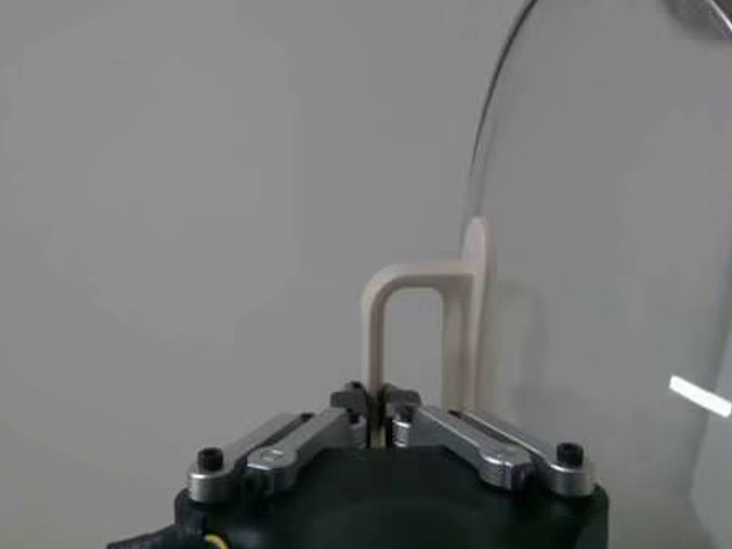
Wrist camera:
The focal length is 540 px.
- Determine whether the point at (391, 46) is positioned farther from the camera than the point at (142, 383).
- Nope.
- Determine whether the point at (140, 211) is positioned farther from the camera than the point at (35, 495).
- Nope.
- Work out how far the point at (170, 289) is from the camera's viewpoint. No need to be exact.
- Approximately 60 cm.
- Checking: how far is the point at (140, 211) from the point at (162, 478)? No need to be exact.
- Approximately 33 cm.
- Can you estimate how far the point at (35, 495) is from the point at (391, 46)? No need to be exact.
- Approximately 70 cm.
